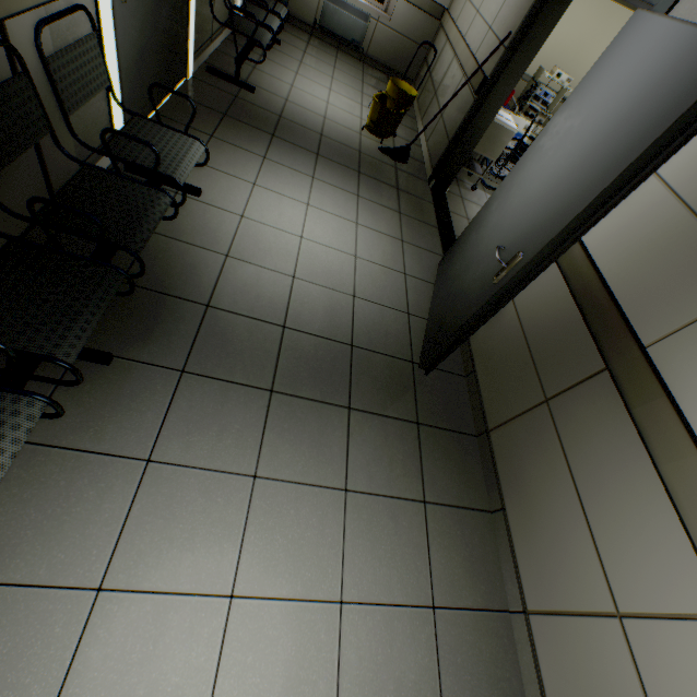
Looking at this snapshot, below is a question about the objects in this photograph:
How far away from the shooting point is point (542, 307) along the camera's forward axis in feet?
7.41

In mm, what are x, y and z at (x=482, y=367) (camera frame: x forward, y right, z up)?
(2661, 1015, -144)

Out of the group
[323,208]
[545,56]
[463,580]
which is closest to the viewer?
[463,580]

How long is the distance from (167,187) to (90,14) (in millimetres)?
986

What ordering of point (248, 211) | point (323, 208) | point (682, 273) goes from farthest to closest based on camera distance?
point (323, 208), point (248, 211), point (682, 273)

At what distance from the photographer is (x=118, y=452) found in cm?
162

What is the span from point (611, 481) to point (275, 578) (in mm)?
1598

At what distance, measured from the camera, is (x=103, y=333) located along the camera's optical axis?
1893mm

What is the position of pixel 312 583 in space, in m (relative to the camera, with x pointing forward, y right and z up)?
(1.63, -0.17, -1.10)

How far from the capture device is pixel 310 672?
1452 millimetres

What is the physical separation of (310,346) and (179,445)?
997 millimetres

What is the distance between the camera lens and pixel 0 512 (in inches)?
53.5

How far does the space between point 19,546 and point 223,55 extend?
17.6 ft

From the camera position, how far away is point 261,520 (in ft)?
5.54

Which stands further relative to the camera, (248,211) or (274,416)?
(248,211)

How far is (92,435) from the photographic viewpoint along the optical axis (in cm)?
162

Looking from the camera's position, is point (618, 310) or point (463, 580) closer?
point (618, 310)

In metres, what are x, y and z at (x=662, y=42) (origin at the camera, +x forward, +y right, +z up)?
(1.60, 1.44, 1.41)

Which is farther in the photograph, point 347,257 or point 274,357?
point 347,257

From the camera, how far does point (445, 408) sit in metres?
2.54

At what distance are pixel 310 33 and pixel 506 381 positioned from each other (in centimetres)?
703

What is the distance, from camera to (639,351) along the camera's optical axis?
1593mm

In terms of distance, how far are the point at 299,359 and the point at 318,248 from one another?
117 centimetres
